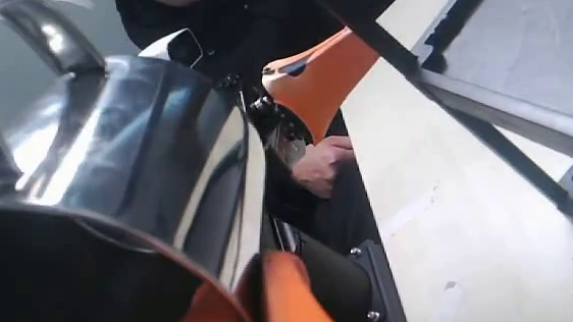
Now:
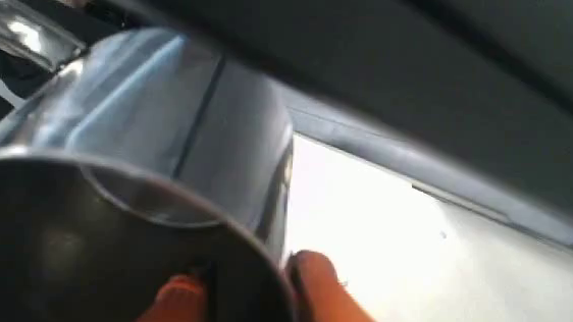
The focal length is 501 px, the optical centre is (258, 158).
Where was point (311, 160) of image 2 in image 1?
[429, 160]
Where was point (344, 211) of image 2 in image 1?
[460, 215]
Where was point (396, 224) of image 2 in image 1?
[520, 240]
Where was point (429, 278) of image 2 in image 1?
[551, 297]
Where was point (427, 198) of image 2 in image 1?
[563, 222]
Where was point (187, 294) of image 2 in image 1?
on the gripper
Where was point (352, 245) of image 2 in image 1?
[464, 249]
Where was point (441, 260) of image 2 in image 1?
[569, 283]
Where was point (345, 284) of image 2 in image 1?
[449, 284]
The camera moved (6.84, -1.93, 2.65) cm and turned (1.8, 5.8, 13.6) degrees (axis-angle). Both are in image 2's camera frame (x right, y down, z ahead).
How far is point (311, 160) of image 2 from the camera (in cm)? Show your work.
Match in image 1: (429, 160)
Lens distortion: small
Corrected for the turn = (429, 160) rotated by (-1.8, -5.8, -13.6) degrees = (372, 142)
Parallax in x = 372 - 311 = 61 px
Pixels from centre = 372 - 258 = 114 px
Depth = (focal length * move right - pixels from centre * move ahead) / parallax = (501 * 6.84 - 114 * 2.65) / 61 = (3426.84 - 302.1) / 61 = 3124.74 / 61 = 51.2 cm
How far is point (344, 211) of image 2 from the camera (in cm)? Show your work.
Match in image 1: (460, 215)
Lens distortion: small
Corrected for the turn = (460, 215) rotated by (-1.8, -5.8, -13.6) degrees = (413, 187)
Parallax in x = 413 - 344 = 69 px
Pixels from centre = 413 - 258 = 155 px
Depth = (focal length * move right - pixels from centre * move ahead) / parallax = (501 * 6.84 - 155 * 2.65) / 69 = (3426.84 - 410.75) / 69 = 3016.09 / 69 = 43.7 cm
